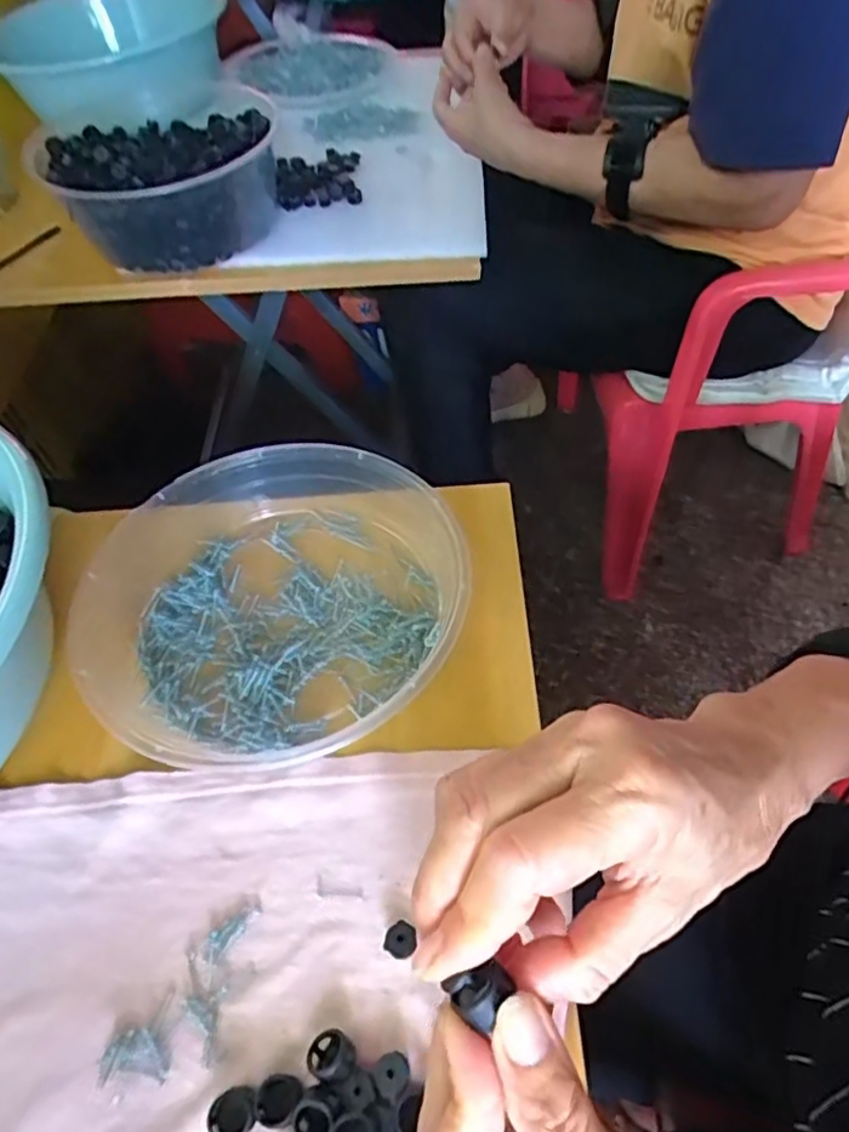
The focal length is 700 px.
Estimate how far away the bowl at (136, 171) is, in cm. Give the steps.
Edges: (27, 162), (276, 162)
Physical span ≈ 24.7 cm
Span in the image = 276 − 27 = 249 px
Depth = focal length × physical span / span in the image = 700 × 24.7 / 249 = 69.4 cm
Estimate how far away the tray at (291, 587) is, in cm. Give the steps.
Edges: (69, 607), (466, 604)
Physical span ≈ 22.2 cm
Span in the image = √((466 − 69)² + (607 − 604)²) = 397 px
Depth = focal length × physical span / span in the image = 700 × 22.2 / 397 = 39.1 cm
